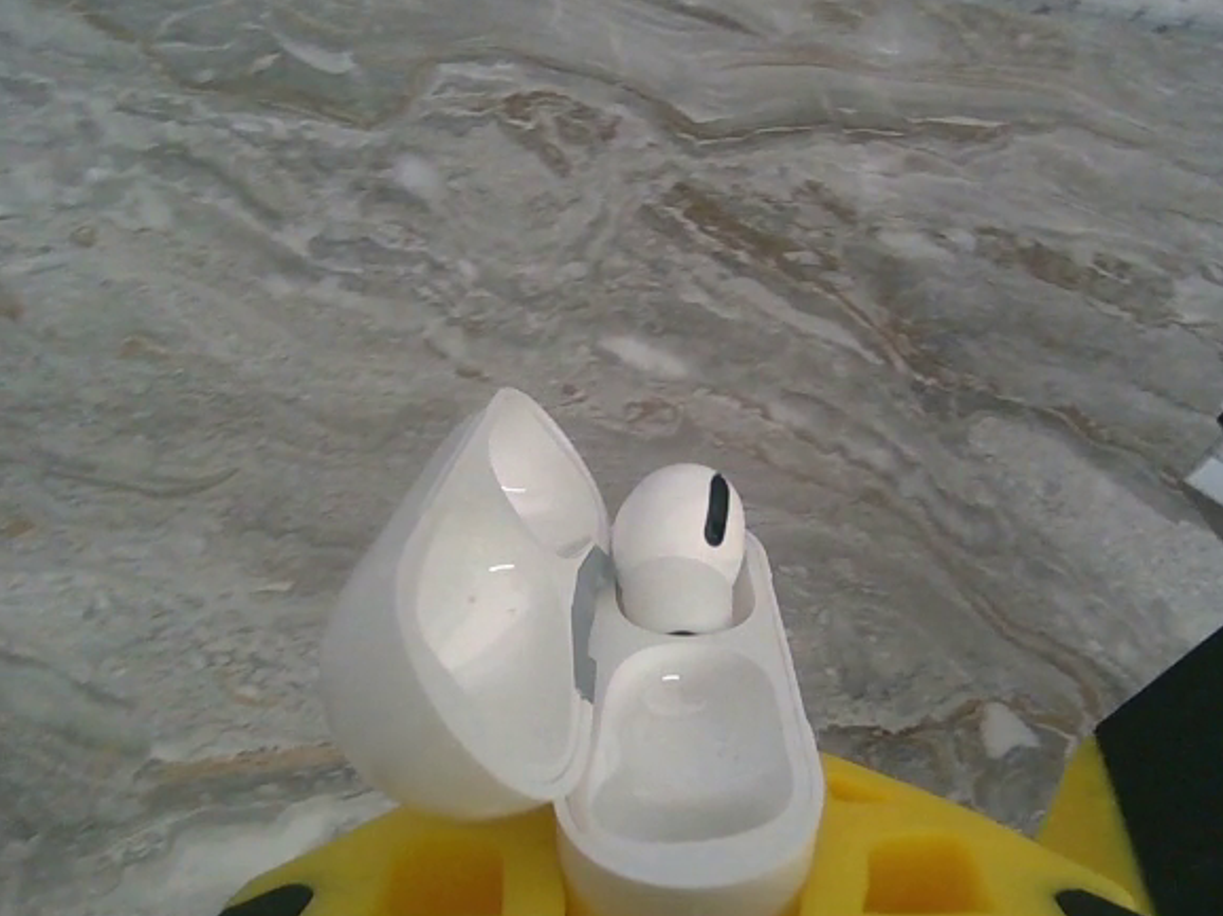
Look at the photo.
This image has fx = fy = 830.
If the wrist camera were rolled a full turn about its viewing axis before the shot, which side of the lid would the seated earbud seen at (680, 544) appear on, left or right?
Answer: right
Would moving the lid rightward in the camera view bring it horizontally closer to the seated earbud seen at (680, 544)?
Answer: yes
